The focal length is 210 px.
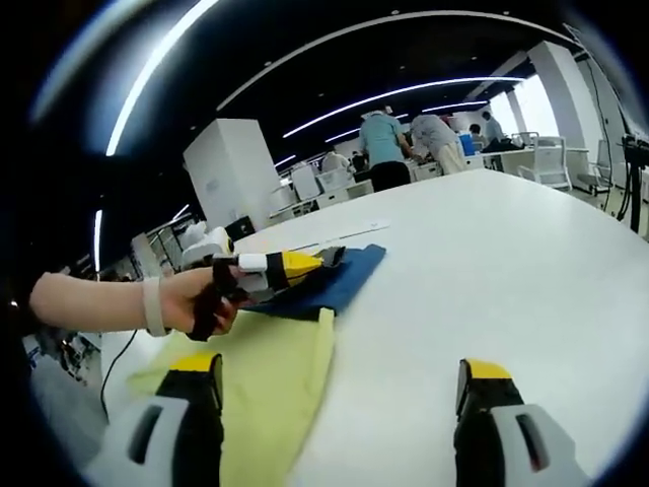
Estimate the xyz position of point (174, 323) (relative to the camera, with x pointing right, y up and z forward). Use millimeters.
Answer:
(-178, -71, 178)

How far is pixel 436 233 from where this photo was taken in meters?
0.30

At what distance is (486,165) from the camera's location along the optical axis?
1.69m

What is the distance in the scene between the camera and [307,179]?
2.40 m

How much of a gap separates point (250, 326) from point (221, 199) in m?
3.07

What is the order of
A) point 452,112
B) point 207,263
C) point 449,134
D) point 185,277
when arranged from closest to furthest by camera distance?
1. point 185,277
2. point 207,263
3. point 449,134
4. point 452,112

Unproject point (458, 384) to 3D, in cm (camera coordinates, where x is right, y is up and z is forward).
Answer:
(6.3, -6.5, 8.4)

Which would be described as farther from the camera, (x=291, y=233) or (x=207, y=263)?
(x=291, y=233)

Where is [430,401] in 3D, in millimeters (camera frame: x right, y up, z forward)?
(53, -81, 93)

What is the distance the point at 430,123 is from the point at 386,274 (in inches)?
76.46

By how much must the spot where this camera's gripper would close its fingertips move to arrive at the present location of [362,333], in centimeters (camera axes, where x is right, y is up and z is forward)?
(1.0, -0.7, 4.4)

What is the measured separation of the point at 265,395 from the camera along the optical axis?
134mm

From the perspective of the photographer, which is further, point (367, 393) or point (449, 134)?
point (449, 134)

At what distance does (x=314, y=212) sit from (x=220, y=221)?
2.46 meters

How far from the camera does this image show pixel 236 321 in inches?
10.54

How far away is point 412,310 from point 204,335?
0.22 m

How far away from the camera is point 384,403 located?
104 millimetres

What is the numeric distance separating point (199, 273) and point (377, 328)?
0.19m

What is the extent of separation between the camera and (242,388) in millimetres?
147

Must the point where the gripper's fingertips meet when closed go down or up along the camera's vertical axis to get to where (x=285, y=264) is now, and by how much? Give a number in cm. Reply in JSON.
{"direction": "up", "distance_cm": 4.9}

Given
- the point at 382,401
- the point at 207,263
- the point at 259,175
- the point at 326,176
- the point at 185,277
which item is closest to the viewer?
the point at 382,401

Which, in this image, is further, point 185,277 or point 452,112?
point 452,112

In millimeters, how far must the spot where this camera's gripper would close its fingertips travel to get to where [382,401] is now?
41

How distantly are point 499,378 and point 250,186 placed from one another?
316.6 centimetres

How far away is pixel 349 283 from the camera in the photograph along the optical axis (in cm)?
24.0

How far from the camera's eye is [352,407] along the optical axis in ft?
0.36

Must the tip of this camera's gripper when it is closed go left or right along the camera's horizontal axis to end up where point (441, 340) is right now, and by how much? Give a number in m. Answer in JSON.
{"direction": "right", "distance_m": 0.063}
